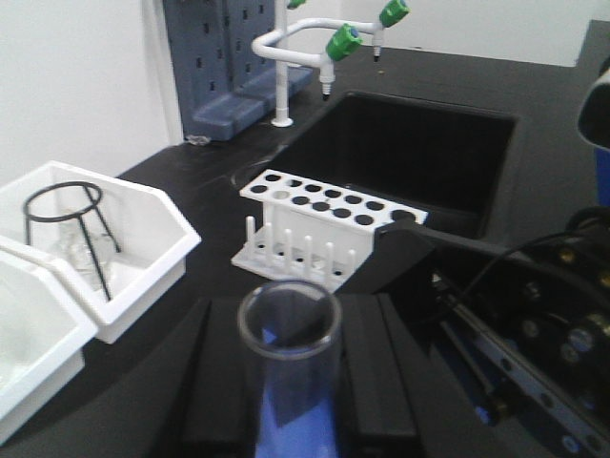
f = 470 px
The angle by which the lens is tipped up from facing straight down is 54°.
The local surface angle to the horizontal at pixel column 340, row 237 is 80°.
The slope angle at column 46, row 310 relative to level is 80°.
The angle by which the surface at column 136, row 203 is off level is 85°.
